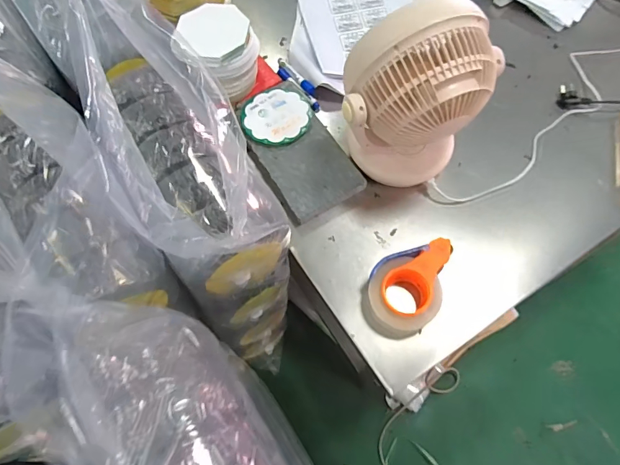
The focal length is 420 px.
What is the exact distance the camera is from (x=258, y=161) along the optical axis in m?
0.826

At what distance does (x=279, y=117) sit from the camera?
2.796 ft

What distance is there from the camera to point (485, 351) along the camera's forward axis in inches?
52.07

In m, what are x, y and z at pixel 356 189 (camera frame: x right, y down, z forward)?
(0.089, -0.084, 0.812)

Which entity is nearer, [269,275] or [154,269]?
[154,269]

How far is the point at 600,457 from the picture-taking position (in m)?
1.248

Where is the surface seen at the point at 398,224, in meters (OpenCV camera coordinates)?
(0.169, -0.015, 0.805)

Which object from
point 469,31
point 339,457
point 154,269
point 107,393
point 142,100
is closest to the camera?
point 107,393

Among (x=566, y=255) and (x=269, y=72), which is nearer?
(x=566, y=255)

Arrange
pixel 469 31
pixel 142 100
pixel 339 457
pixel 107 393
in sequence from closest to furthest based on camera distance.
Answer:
pixel 107 393 → pixel 469 31 → pixel 142 100 → pixel 339 457

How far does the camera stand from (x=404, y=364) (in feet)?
2.371

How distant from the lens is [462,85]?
0.598 metres

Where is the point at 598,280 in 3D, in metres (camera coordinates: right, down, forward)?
(0.917, 0.152, 1.347)

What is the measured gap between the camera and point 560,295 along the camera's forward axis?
4.379 ft

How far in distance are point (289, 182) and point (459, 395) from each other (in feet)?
2.975

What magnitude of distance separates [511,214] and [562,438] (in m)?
0.876

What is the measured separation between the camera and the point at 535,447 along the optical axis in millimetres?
1247

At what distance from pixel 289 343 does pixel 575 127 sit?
0.967 metres

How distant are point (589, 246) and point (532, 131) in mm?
258

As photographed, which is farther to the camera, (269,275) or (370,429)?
(370,429)

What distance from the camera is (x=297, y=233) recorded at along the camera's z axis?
793 millimetres

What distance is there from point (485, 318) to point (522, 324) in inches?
27.03

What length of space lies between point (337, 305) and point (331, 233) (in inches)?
5.44
